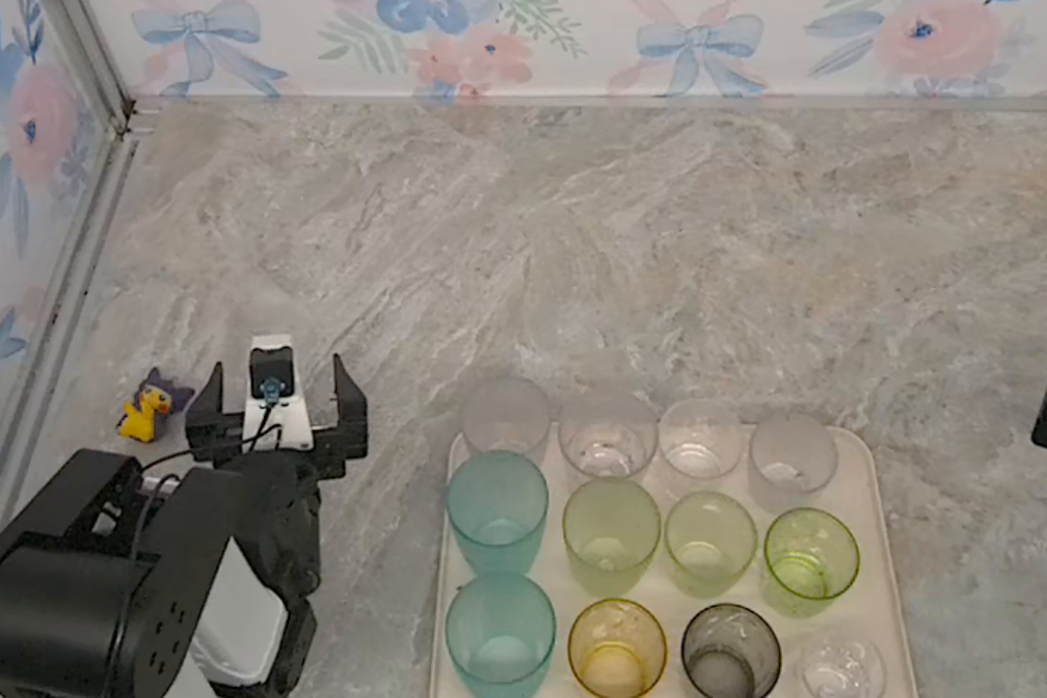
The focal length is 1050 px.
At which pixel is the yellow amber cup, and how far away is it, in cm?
(619, 649), 84.0 cm
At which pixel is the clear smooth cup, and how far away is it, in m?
(615, 434), 0.895 m
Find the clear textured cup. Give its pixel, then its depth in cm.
(508, 415), 88.5 cm
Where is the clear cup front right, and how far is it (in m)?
(866, 372), 1.021 m
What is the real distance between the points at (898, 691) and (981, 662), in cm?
7.8
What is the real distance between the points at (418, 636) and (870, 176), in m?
0.694
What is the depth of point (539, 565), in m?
0.886
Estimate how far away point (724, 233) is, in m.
1.132
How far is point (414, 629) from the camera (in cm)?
85.9
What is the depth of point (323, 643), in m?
0.851
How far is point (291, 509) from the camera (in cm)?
70.1
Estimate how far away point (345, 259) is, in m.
1.105
